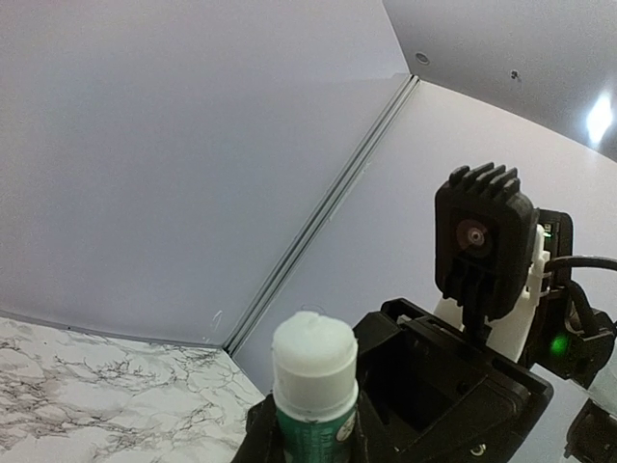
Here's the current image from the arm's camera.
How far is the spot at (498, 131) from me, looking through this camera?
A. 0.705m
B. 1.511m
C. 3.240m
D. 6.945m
A
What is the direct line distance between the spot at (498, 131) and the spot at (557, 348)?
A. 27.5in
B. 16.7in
A
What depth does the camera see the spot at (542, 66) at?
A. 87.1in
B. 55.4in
B
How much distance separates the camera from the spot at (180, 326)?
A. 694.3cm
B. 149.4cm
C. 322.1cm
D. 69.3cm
D
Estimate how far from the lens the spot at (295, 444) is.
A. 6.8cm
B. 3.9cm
A
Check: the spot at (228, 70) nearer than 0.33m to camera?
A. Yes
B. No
B
